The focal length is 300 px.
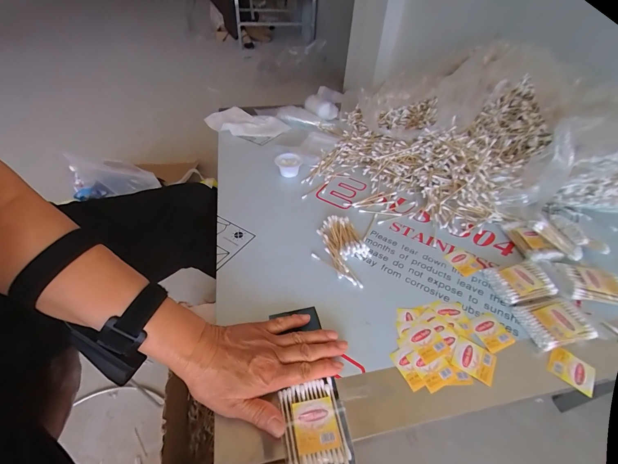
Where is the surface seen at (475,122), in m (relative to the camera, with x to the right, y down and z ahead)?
(0.348, -0.229, 0.618)

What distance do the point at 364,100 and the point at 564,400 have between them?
2.807 feet

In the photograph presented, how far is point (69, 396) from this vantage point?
33.2cm

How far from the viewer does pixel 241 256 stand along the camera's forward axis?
436 millimetres

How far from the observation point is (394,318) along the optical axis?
0.37m

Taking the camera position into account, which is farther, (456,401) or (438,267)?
(438,267)

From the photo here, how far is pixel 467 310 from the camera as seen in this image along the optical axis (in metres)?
0.38

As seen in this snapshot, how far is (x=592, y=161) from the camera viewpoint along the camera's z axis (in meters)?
0.47

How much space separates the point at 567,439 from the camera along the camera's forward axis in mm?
669

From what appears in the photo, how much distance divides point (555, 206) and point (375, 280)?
378mm

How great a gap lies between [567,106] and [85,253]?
2.523 feet

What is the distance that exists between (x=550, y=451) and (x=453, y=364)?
1.977 feet

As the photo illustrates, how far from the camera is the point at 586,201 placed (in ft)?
1.63

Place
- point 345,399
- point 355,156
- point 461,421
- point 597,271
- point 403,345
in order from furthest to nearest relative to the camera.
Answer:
1. point 461,421
2. point 355,156
3. point 597,271
4. point 403,345
5. point 345,399

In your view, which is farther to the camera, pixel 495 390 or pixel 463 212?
pixel 463 212

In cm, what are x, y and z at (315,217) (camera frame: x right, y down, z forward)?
(1.1, -2.4, 49.3)

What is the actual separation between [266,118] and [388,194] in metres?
0.37

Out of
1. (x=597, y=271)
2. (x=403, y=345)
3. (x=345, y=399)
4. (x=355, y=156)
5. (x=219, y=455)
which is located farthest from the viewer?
(x=355, y=156)

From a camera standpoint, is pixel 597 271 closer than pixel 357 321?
No

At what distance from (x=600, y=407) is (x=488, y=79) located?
0.79m

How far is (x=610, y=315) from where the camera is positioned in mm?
385

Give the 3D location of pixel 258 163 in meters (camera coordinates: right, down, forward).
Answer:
(-0.106, -0.143, 0.612)

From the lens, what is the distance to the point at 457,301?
0.39m
